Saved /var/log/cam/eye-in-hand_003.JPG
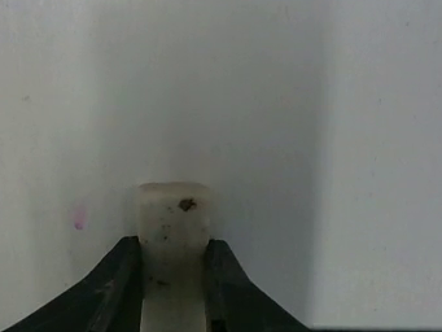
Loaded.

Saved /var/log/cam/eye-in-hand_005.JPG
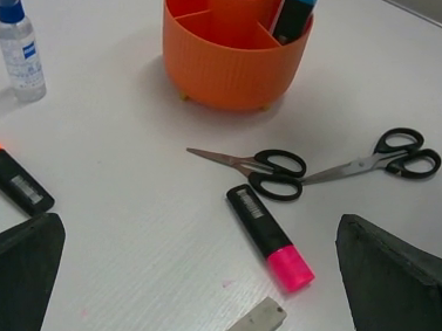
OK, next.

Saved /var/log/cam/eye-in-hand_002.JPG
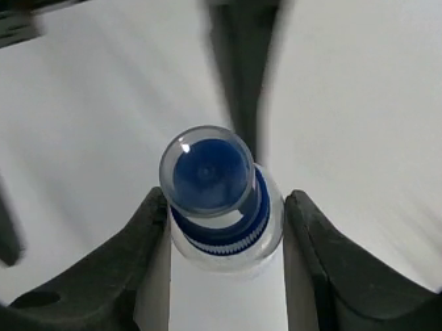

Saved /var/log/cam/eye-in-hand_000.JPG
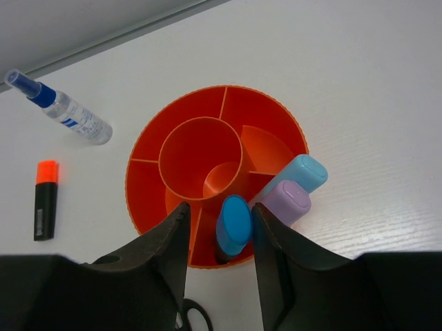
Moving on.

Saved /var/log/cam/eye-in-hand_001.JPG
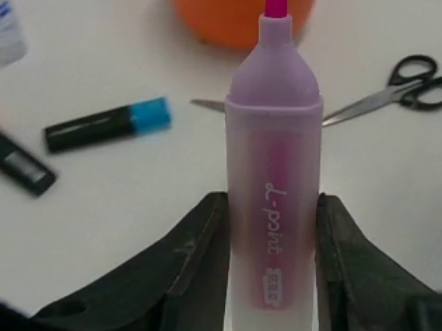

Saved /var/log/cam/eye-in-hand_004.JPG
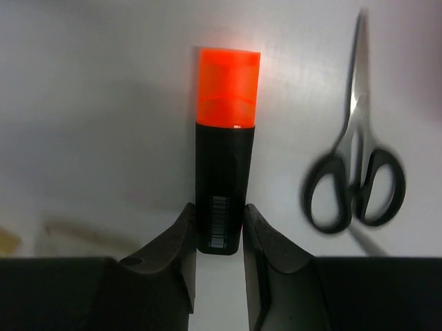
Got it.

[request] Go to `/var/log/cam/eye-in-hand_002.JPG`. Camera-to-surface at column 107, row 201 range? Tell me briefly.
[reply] About 42.1cm.
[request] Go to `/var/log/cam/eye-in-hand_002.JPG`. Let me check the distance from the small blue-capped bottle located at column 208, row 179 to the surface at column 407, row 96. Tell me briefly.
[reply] Close to 35.5cm.
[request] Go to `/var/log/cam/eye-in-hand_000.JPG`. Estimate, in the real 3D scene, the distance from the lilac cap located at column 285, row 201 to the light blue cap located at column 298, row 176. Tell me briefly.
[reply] My estimate is 1.8cm.
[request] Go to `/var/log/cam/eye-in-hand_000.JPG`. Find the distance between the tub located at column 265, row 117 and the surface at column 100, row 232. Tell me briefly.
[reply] ~23.5cm
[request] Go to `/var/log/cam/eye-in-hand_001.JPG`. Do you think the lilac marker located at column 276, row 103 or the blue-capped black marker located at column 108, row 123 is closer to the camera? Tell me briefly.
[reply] Closer: the lilac marker
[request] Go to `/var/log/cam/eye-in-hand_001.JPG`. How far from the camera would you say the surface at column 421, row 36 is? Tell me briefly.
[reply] It's roughly 56.4cm from the lens.
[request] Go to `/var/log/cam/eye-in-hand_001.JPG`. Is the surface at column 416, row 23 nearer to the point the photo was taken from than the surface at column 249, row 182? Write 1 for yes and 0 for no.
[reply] 0
